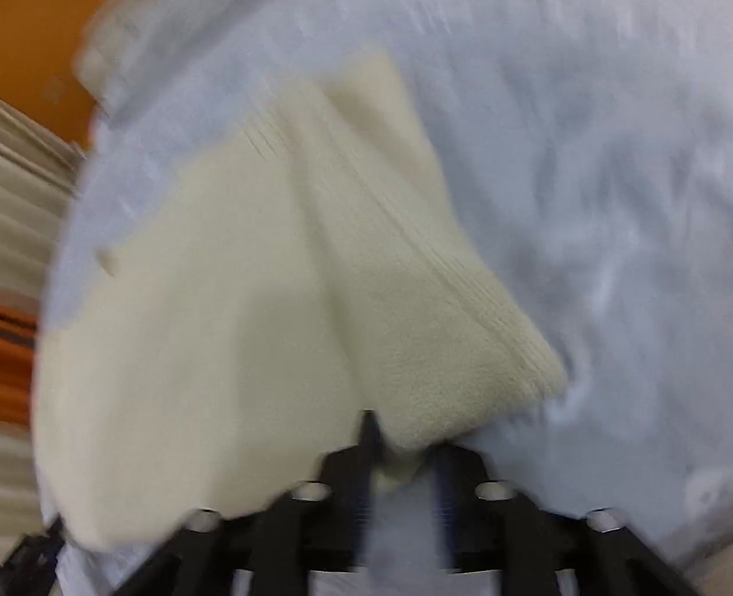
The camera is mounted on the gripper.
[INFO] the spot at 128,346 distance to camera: 23.7 centimeters
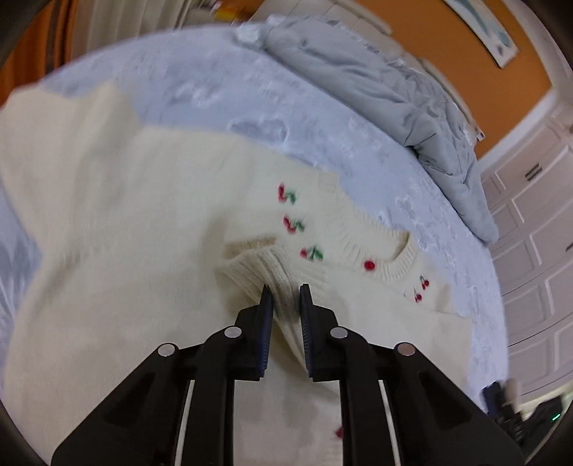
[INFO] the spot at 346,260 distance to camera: 22.2 centimeters
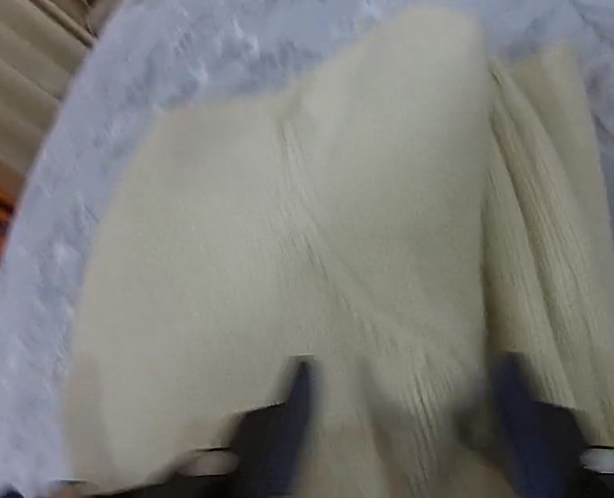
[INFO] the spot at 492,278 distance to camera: 14.9 centimeters
